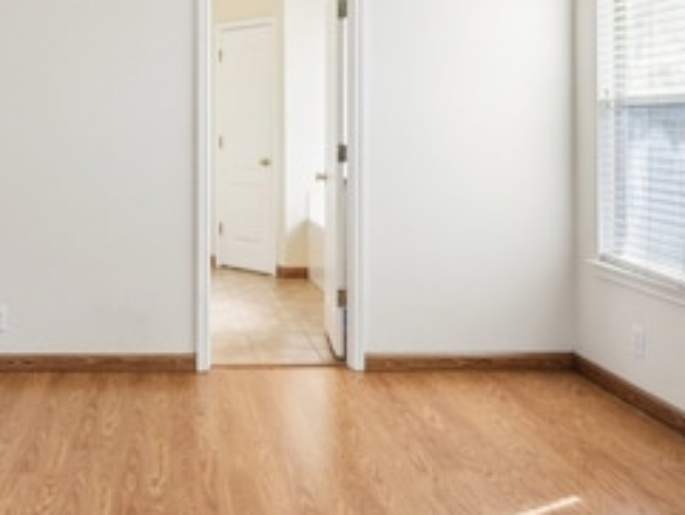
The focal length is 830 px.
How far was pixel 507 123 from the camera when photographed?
4170mm

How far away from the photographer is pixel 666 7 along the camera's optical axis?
3.49 meters

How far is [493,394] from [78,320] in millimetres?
1909

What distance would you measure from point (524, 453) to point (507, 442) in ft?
0.36

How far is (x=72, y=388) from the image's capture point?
370 cm

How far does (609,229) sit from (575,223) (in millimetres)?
275

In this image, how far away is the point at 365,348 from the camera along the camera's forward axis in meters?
4.18

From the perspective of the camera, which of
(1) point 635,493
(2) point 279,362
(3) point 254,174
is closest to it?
(1) point 635,493

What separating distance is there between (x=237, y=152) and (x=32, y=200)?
10.3 ft

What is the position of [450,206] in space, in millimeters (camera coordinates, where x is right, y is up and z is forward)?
(490, 267, 4184)

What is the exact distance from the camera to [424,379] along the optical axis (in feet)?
13.6

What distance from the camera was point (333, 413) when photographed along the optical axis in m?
3.62

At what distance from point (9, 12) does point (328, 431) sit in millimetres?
2320

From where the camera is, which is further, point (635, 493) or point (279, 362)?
point (279, 362)

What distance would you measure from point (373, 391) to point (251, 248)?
3.02m

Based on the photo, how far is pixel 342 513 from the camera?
8.97 ft

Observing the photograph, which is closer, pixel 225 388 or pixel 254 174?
pixel 225 388

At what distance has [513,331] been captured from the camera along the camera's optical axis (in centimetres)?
435

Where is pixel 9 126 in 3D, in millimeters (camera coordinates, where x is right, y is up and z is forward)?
(-1568, 605, 3666)

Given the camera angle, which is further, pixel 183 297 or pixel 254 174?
pixel 254 174

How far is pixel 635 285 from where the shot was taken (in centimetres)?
385

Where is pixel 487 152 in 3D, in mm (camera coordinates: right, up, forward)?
(669, 527, 4173)

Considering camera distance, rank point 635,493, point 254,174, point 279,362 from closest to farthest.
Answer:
point 635,493
point 279,362
point 254,174
